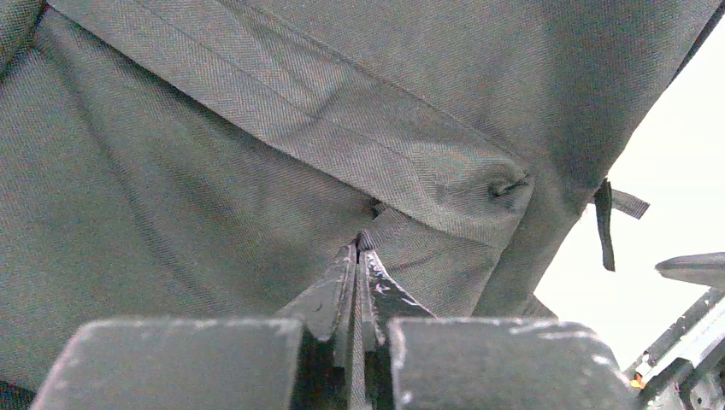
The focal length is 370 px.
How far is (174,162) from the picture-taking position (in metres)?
0.17

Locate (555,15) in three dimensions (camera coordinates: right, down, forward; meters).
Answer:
(0.087, -0.088, 0.165)

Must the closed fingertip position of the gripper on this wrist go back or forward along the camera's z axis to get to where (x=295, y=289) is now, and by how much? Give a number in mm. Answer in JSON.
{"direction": "forward", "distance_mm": 43}

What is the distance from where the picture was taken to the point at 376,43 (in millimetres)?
171

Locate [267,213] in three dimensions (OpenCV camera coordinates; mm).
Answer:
(-47, 2, 179)

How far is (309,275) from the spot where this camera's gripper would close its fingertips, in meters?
0.05

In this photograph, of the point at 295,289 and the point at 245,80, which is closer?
the point at 245,80

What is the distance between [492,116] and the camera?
17.6cm

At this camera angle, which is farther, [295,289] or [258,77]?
[295,289]

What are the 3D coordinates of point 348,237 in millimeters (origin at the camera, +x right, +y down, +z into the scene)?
(-8, 15, 186)

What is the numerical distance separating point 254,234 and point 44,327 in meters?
0.10

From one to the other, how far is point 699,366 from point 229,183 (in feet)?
1.54

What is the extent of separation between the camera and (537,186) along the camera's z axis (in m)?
0.18

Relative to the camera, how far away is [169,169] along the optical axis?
169 millimetres

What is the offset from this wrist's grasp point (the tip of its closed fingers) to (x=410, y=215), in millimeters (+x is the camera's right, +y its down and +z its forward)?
(23, -16, 19)

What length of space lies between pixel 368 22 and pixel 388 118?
4.7cm

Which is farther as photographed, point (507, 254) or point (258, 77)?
point (507, 254)

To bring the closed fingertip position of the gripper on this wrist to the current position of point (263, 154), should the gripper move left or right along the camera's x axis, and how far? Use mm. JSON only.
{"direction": "left", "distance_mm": 45}

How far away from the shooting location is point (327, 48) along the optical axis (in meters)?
0.17

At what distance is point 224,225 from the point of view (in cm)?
17.9

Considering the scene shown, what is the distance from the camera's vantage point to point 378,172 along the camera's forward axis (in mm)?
167

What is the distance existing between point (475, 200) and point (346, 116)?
0.07 m

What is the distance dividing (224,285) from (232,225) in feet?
0.11

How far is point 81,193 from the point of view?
0.17 metres

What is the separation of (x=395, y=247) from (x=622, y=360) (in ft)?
0.97
